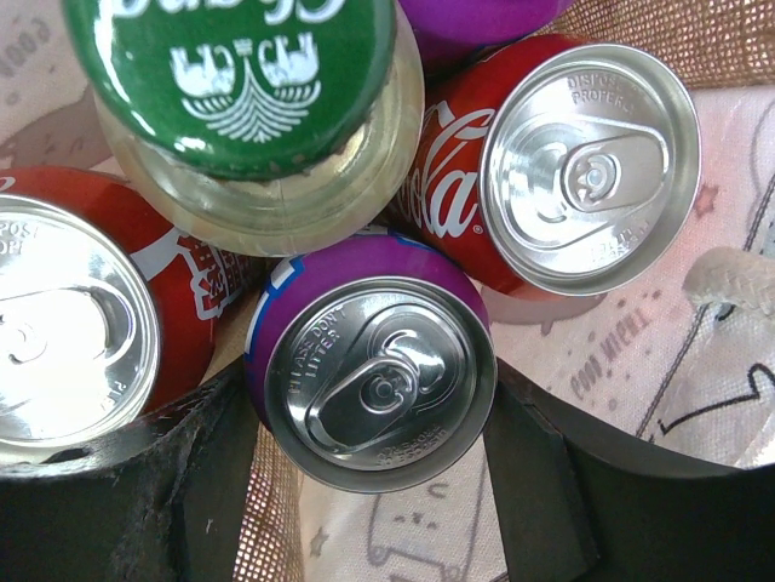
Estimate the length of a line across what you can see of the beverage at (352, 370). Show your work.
Real size ~ 5.6 cm
Opposite edges: (257, 407), (487, 320)
Apparent size = sqrt((487 - 257)**2 + (407 - 320)**2) = 246 px
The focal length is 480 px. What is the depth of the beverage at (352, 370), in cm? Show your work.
Distance = focal length * real size / apparent size = 480 * 5.6 / 246 = 10.9 cm
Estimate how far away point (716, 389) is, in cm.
9.5
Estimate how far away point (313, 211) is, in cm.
9.0
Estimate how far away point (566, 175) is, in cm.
10.1
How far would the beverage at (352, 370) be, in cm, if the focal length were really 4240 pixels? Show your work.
Distance = focal length * real size / apparent size = 4240 * 5.6 / 246 = 96.5 cm
